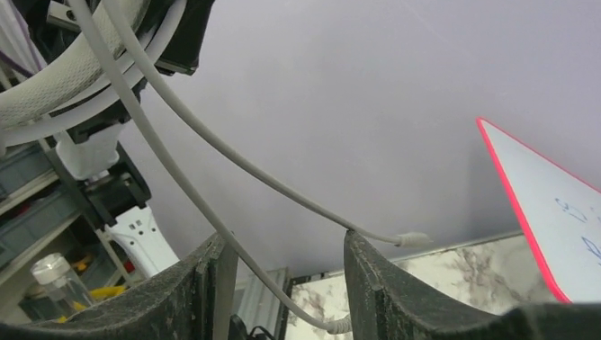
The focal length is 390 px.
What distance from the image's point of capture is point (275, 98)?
0.713 meters

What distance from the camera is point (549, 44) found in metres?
0.639

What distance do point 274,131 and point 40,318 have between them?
8.400ft

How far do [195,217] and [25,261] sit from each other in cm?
185.9

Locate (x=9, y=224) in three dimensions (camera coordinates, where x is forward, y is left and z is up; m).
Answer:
(2.092, 1.578, -0.296)

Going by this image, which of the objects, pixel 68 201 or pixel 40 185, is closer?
pixel 40 185

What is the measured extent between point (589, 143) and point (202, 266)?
812mm

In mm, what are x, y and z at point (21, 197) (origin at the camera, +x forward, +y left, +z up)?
(2183, 1575, -156)

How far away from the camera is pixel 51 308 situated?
241.6 centimetres

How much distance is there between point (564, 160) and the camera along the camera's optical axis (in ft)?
2.336

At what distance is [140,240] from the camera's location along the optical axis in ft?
1.799

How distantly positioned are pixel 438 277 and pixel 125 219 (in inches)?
20.78

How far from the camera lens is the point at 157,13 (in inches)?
7.31

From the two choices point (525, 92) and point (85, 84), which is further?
point (525, 92)

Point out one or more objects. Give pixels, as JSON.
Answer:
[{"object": "grey cord", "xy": [297, 200]}]

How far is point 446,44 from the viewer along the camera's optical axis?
65.3 centimetres

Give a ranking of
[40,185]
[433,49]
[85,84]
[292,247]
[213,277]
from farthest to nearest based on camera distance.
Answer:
[40,185]
[292,247]
[433,49]
[85,84]
[213,277]

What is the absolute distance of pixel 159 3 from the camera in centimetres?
18.1
